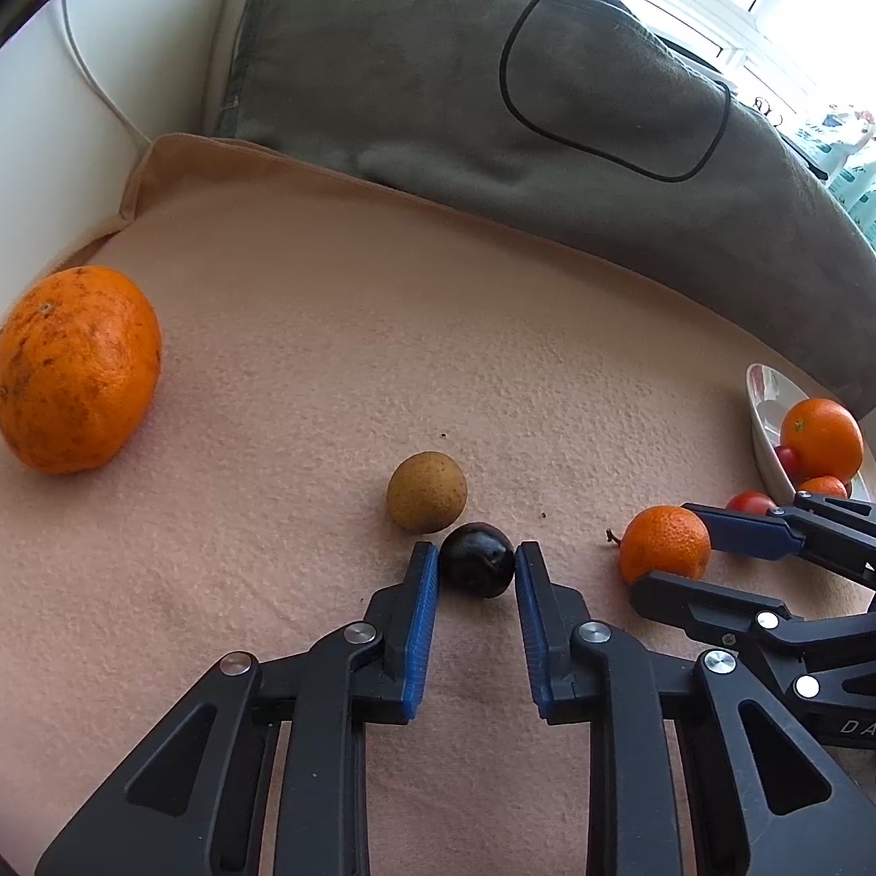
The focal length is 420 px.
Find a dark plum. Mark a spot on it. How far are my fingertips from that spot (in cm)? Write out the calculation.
Where the fingertips would meet: at (476, 555), depth: about 13.1 cm
Dark plum: at (477, 570), depth: about 11.6 cm
Forward = object depth - fingertip depth = 11.6 - 13.1 = -1.5 cm
Right of the fingertips: about 0.0 cm
Down from the fingertips: about 0.1 cm
Distance = sqrt(forward^2 + right^2 + down^2) = sqrt((-1.5)^2 + 0.0^2 + 0.1^2) = 1.5 cm
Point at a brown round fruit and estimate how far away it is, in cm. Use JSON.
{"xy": [426, 490], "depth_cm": 12.0}
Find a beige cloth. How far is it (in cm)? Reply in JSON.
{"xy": [351, 351], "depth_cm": 16.3}
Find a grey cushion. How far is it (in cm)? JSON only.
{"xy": [418, 101], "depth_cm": 19.7}
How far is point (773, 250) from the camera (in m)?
0.245
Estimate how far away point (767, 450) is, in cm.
19.5
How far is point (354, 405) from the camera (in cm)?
14.8
